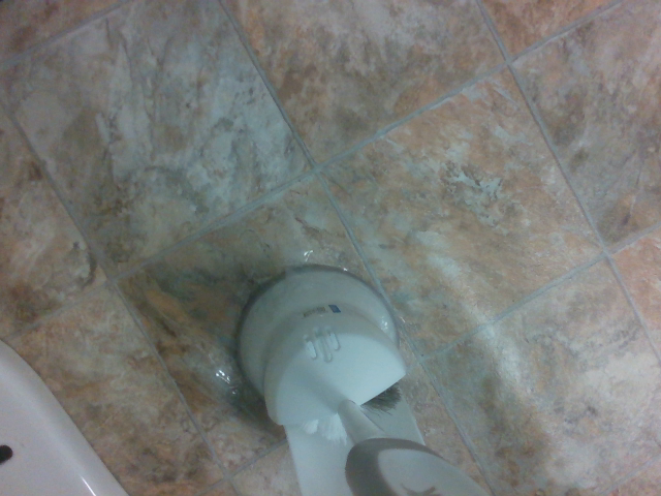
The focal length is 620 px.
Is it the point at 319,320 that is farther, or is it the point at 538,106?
the point at 538,106

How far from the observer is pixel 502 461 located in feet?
1.880

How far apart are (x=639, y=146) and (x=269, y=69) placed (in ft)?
1.109

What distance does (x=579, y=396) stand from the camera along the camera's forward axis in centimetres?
57.7

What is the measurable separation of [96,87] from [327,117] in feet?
0.622

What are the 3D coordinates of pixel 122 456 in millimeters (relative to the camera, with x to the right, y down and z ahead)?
(-179, 184, 540)

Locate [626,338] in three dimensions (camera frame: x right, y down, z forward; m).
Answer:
(0.270, 0.090, 0.580)

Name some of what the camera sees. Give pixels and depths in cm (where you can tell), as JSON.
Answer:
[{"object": "brown tiled floor", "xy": [465, 207], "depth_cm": 55.5}, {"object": "toilet brush", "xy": [413, 470]}]

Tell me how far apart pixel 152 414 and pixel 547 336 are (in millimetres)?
356

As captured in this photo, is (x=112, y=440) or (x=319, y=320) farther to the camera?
(x=112, y=440)

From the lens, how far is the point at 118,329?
0.533 m

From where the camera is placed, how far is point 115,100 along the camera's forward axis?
51.5 centimetres

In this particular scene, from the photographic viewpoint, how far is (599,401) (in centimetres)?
58.0

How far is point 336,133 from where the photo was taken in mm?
538

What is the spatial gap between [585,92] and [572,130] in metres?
0.035

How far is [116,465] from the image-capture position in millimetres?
540

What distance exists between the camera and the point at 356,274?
1.808 feet
